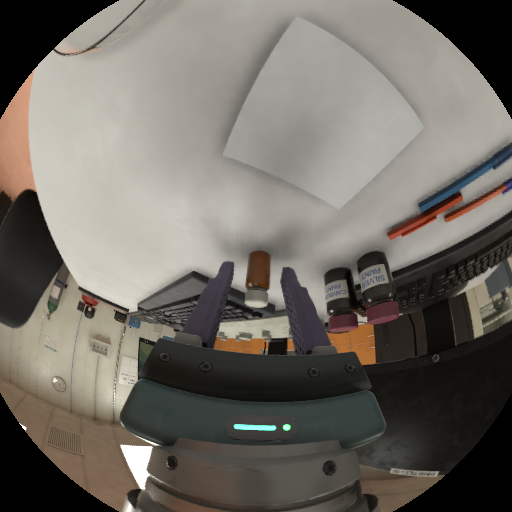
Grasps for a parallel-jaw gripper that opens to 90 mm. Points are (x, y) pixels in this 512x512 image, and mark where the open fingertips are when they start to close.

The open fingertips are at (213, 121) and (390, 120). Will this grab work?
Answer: No

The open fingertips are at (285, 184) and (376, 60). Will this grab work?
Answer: Yes

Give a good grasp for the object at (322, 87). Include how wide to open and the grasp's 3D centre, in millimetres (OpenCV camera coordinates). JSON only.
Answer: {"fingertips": [[271, 178], [386, 71]], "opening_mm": 90, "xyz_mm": [33, -63, 61]}

